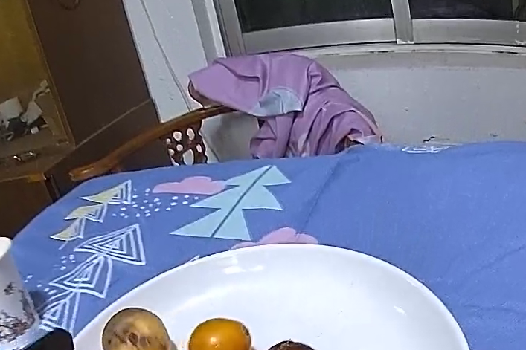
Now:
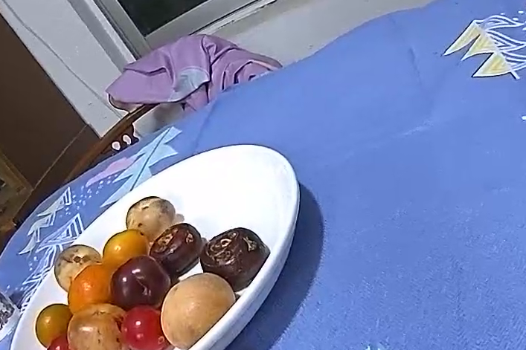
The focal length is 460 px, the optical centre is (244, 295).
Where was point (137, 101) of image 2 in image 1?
[216, 100]
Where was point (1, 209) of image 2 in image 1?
[34, 153]
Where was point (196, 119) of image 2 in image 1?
[310, 174]
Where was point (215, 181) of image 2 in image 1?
[347, 292]
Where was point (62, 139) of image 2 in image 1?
[121, 105]
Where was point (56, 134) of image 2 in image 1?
[117, 97]
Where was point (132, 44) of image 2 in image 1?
[227, 35]
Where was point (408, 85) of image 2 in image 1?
out of view
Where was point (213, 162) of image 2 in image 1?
[351, 267]
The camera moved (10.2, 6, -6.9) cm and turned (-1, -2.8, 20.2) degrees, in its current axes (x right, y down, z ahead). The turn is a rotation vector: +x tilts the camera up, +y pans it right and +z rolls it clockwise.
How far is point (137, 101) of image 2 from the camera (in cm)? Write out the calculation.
In image 1: (216, 100)
Lens distortion: too large to triangulate
Depth ≈ 111.2 cm
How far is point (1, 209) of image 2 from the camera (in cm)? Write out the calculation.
In image 1: (34, 153)
Lens distortion: too large to triangulate
Depth ≈ 122.2 cm
